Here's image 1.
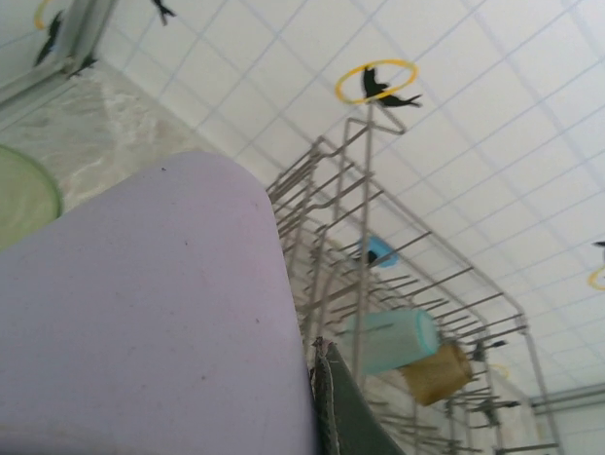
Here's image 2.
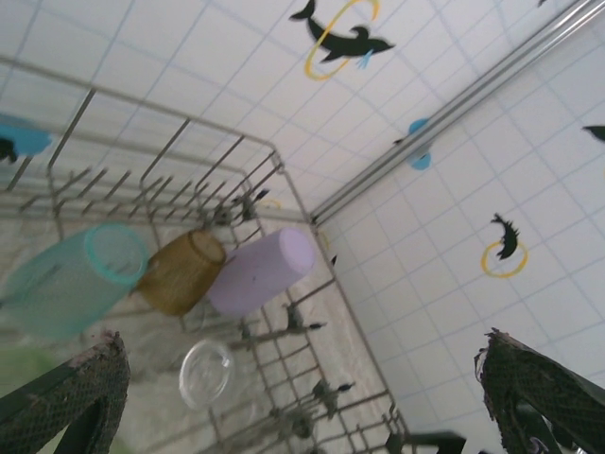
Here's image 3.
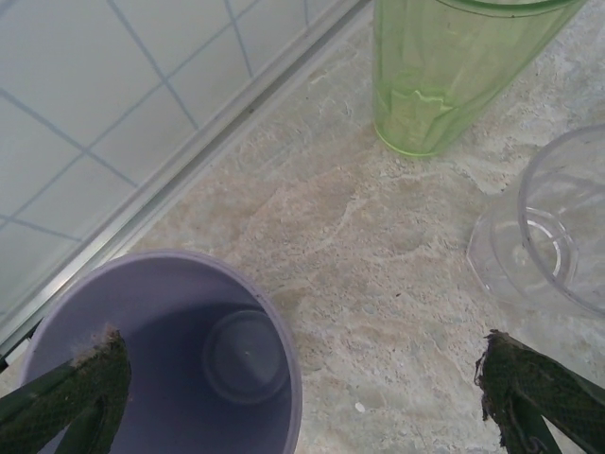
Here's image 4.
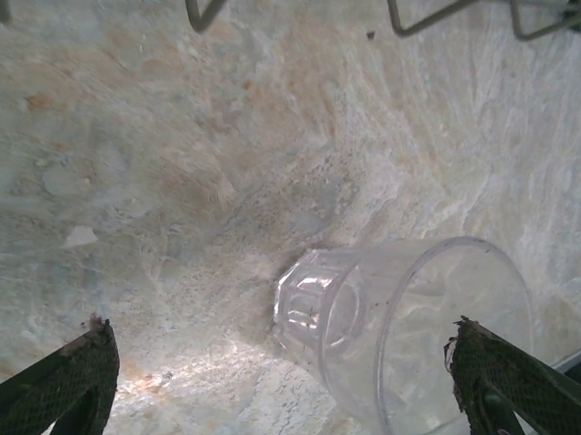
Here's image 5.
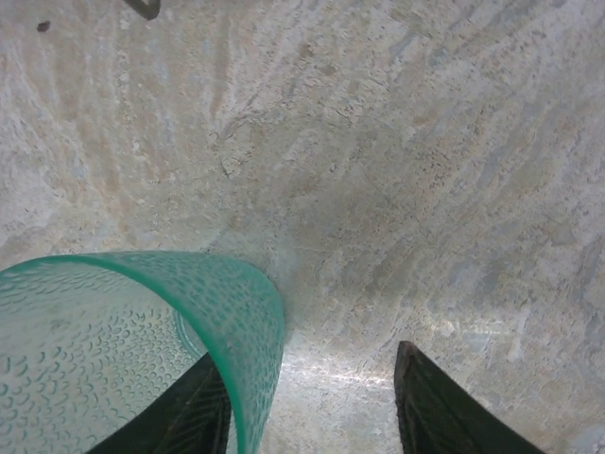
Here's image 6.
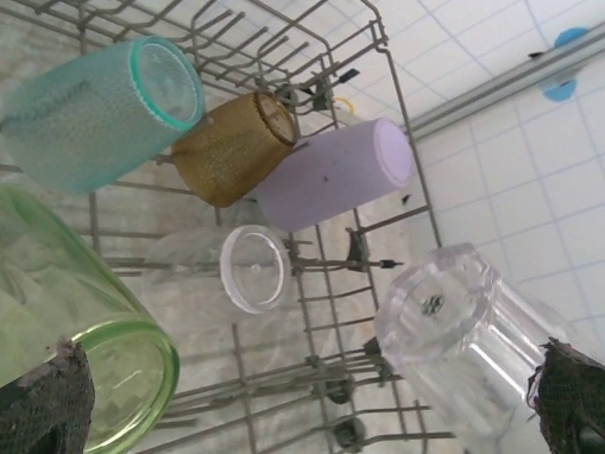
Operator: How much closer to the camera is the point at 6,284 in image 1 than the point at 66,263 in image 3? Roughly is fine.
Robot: 21 cm.
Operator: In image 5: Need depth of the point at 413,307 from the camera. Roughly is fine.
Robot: 16 cm.
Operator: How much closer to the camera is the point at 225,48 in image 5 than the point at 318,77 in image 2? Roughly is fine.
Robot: 36 cm.
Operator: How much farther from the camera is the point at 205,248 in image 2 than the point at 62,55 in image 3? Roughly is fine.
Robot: 20 cm.
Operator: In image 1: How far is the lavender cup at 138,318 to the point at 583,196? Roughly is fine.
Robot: 67 cm.
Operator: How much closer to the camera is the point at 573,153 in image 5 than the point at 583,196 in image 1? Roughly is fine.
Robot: 42 cm.
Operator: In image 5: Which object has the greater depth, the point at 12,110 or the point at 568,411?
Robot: The point at 12,110.
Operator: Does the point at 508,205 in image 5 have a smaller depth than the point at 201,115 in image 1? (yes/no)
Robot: Yes.
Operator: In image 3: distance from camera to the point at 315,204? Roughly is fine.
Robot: 25 cm.
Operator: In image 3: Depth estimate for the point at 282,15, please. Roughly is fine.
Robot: 29 cm.
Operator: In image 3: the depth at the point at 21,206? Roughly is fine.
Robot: 23 cm.
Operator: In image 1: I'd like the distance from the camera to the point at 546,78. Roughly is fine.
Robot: 47 cm.
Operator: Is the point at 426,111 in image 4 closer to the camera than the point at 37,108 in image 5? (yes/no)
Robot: No.
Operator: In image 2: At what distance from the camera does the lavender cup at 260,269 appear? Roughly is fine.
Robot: 43 cm.
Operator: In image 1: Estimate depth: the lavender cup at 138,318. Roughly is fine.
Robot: 7 cm.
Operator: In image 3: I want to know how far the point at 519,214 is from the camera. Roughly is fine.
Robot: 15 cm.
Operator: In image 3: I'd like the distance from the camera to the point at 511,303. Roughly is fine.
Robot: 23 cm.
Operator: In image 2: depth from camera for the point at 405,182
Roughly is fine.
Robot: 80 cm.
